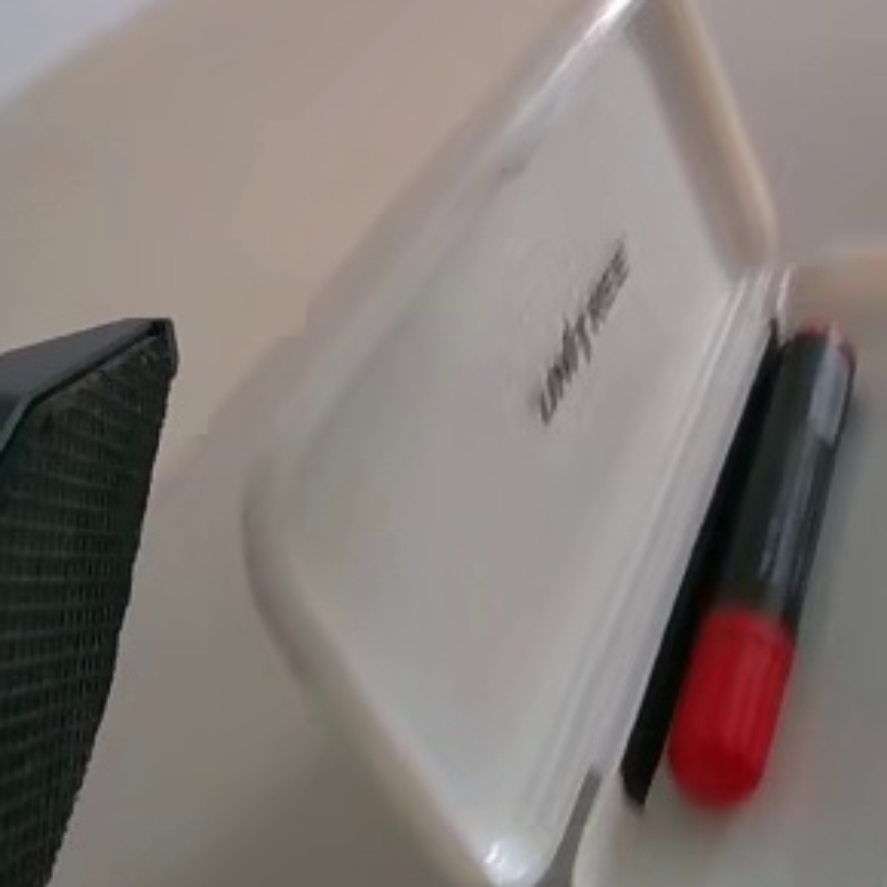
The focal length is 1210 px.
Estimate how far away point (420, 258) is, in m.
0.179
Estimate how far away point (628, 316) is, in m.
0.249
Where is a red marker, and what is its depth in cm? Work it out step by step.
Position in the image: (741, 656)
Edge pixels: (725, 555), (808, 576)
Size in pixels = sqrt((808 - 725)^2 + (576 - 555)^2) = 86 px
Real size: about 1.6 cm
Depth = focal length * real size / size in pixels = 1210 * 1.6 / 86 = 22.5 cm
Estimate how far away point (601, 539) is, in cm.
22.7
